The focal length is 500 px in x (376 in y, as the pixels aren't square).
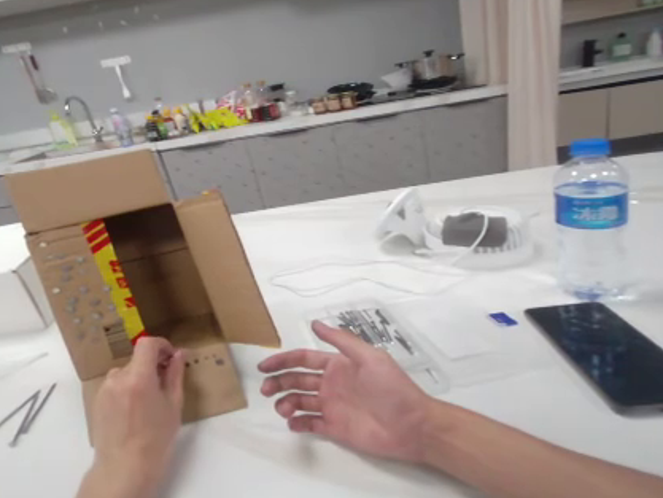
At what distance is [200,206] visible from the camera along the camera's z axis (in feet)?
1.497

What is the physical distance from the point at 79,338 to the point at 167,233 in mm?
217

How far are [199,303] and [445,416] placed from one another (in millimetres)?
340

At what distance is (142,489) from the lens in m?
0.366

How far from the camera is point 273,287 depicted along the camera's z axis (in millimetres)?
745

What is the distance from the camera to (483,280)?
0.686 m

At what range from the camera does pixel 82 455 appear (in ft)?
1.534

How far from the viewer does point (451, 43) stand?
2523mm

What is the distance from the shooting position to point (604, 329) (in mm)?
651

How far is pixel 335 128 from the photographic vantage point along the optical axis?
2.252 metres

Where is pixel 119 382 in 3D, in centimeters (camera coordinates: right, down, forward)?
(-17.6, 14.6, 40.9)

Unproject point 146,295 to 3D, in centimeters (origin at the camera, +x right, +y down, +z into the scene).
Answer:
(-24.7, 8.2, 64.5)

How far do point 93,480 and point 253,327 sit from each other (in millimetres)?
197

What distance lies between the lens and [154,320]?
63.5 centimetres

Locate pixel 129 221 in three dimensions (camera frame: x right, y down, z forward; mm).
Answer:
(-270, -46, 629)
